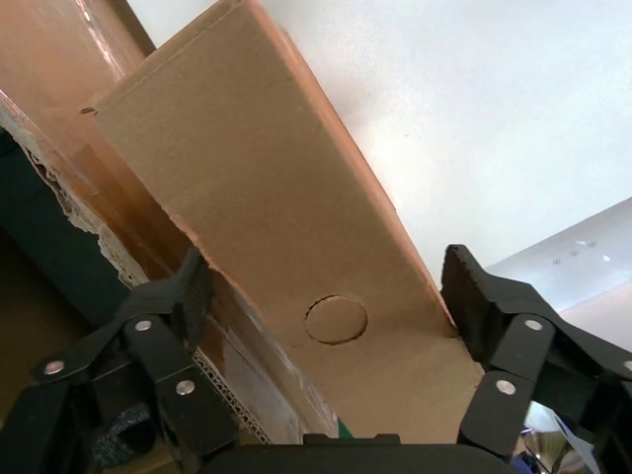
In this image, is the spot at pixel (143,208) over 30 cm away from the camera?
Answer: No.
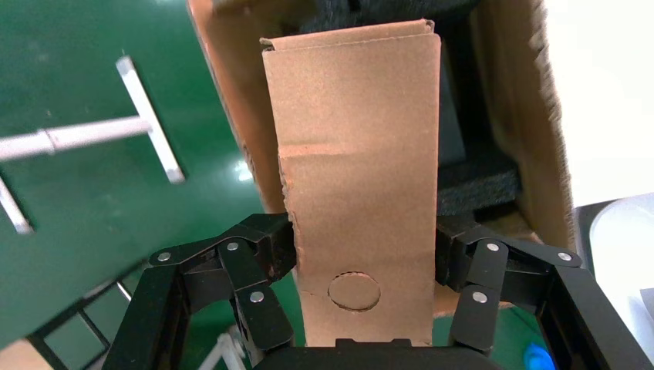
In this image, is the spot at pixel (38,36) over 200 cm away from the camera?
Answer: No.
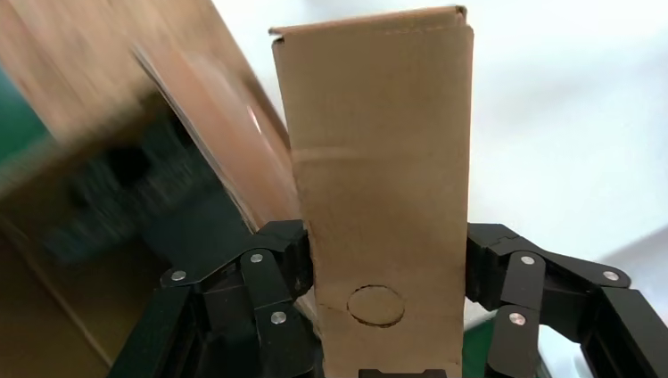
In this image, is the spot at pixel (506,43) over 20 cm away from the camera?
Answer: Yes.
